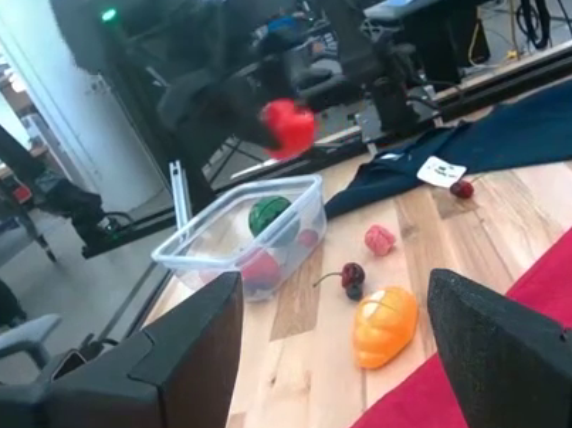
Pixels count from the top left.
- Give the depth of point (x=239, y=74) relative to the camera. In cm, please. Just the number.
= 41.1
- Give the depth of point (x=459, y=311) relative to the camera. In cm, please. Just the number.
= 9.0
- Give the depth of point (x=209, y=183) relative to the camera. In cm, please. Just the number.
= 81.9
